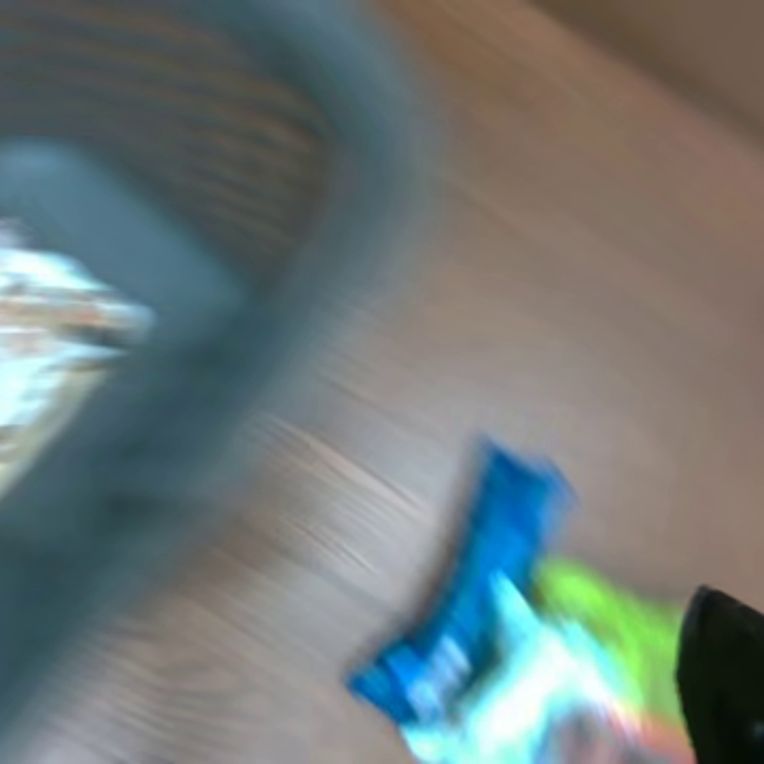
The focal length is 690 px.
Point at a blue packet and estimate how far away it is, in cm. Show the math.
Location: (425, 667)
Endpoints: (391, 717), (540, 462)
Span in pixels = √((540 - 391)² + (717 - 462)²) = 295 px
Real span ≈ 19.4 cm
Depth = focal length × real span / span in pixels = 690 × 19.4 / 295 = 45.4 cm
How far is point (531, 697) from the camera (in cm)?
42.7
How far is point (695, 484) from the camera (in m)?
0.475
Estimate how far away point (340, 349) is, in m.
0.473
